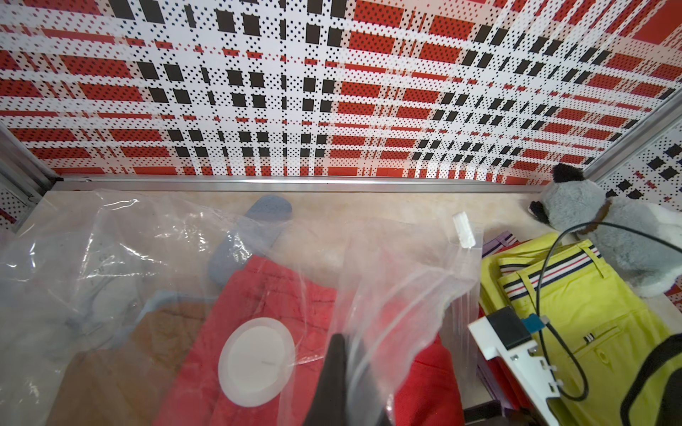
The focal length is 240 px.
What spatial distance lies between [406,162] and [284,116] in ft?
0.95

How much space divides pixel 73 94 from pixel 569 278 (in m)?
0.74

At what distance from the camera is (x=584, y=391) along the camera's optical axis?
25.8 cm

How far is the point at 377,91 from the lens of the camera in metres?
0.41

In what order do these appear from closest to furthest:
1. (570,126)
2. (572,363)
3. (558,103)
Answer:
(572,363) → (558,103) → (570,126)

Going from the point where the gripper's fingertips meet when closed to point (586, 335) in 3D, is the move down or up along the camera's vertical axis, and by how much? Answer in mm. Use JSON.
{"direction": "down", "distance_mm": 99}

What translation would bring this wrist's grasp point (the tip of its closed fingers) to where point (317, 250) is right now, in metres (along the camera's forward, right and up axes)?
(0.301, -0.042, -0.013)

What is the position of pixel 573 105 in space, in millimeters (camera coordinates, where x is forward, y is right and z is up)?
(493, 478, 203)

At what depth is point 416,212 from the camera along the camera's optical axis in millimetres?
489

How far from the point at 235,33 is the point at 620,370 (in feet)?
2.04

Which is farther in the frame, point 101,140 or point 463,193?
point 463,193

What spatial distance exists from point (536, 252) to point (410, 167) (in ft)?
0.94

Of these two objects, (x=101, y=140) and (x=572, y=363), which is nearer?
(x=572, y=363)

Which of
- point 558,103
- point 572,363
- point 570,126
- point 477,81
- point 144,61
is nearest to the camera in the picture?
point 572,363

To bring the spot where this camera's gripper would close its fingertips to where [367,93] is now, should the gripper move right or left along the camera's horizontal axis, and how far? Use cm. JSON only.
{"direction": "right", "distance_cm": 4.2}

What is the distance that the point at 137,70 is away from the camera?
32.2 cm

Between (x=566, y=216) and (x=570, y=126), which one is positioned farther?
(x=570, y=126)

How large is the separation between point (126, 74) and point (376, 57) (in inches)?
13.78

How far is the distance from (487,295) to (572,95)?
44.4cm

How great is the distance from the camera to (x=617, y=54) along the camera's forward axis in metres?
0.42

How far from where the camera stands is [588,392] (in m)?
0.26

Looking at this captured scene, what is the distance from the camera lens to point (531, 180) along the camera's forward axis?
65.0 centimetres

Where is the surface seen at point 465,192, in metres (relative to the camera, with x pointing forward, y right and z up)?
(0.566, 0.290, 0.039)

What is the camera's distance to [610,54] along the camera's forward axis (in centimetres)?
41.5

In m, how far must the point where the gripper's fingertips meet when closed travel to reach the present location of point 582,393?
0.34

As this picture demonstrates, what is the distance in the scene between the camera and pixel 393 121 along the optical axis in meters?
0.46

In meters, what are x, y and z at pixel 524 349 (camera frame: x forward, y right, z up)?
(0.218, 0.166, -0.119)
